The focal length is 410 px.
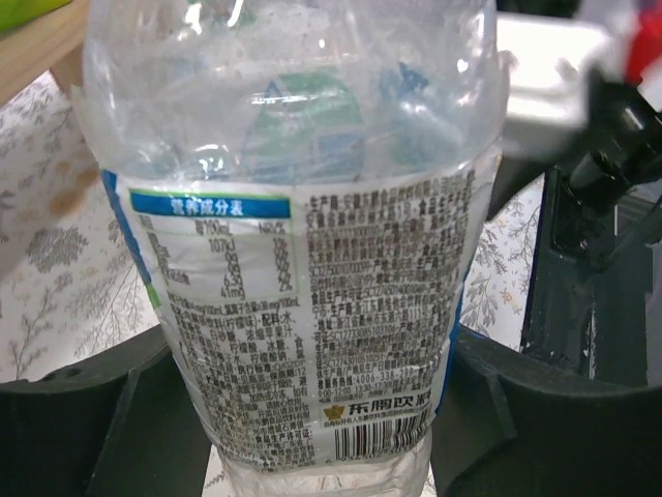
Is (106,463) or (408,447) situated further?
(408,447)

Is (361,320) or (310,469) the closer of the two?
(361,320)

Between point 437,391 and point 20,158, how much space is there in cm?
58.7

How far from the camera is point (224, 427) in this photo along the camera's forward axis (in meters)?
0.08

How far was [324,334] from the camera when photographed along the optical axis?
65 millimetres

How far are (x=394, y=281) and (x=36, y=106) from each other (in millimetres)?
651

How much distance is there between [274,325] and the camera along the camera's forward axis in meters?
0.06

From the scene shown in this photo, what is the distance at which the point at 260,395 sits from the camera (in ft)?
0.24

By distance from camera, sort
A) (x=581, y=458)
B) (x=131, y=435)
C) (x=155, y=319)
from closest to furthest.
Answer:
1. (x=581, y=458)
2. (x=131, y=435)
3. (x=155, y=319)

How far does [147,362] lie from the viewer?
82mm

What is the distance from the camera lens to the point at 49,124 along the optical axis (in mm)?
523

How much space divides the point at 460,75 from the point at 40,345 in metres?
0.45

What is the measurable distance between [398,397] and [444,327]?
0.056 feet

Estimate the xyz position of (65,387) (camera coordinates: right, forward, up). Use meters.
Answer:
(-0.039, 0.061, -0.020)

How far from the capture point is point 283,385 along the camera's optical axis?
71 mm

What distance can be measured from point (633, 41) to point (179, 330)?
0.17 meters

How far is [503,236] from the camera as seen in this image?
47.2 cm

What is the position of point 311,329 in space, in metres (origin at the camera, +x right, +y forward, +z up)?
(-0.002, 0.064, -0.012)

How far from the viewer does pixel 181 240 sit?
5.5 cm

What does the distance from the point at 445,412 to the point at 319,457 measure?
0.108ft

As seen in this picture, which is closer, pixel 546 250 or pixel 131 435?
pixel 131 435

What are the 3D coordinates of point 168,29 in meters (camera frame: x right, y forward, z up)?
(-0.021, 0.055, 0.031)

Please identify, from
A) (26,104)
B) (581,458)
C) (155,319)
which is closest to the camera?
(581,458)
